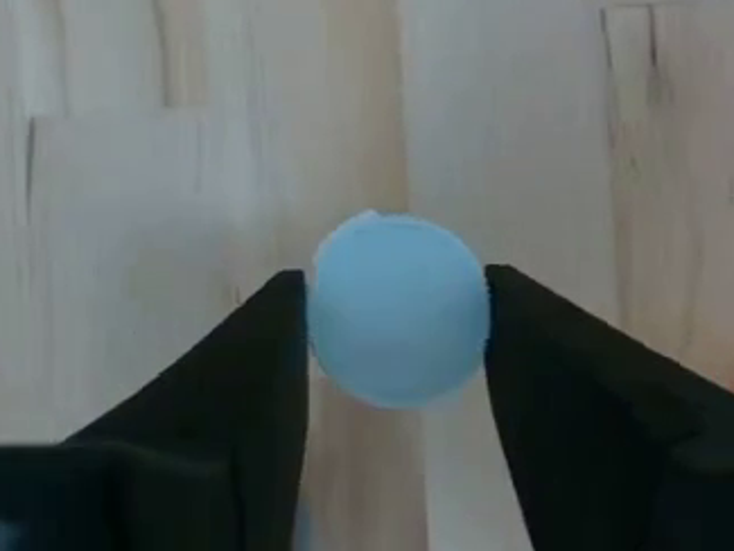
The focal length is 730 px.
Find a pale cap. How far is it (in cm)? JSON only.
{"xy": [398, 310], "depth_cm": 9.8}
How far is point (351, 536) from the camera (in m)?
0.163
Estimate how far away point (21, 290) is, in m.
0.169
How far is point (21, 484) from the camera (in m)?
0.036
